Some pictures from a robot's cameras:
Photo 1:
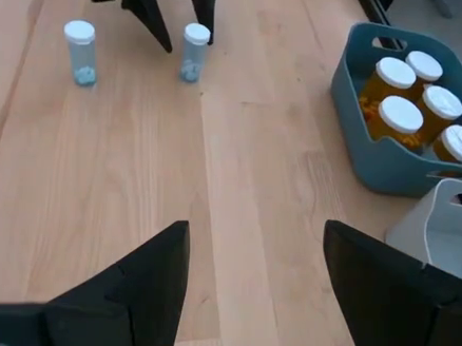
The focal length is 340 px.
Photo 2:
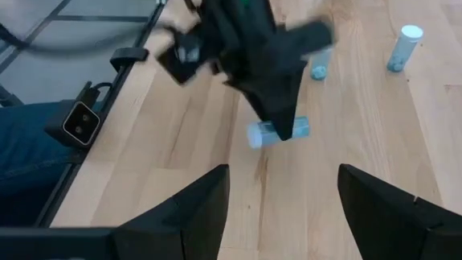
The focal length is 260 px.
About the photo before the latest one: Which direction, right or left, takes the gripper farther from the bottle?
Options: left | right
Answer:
right
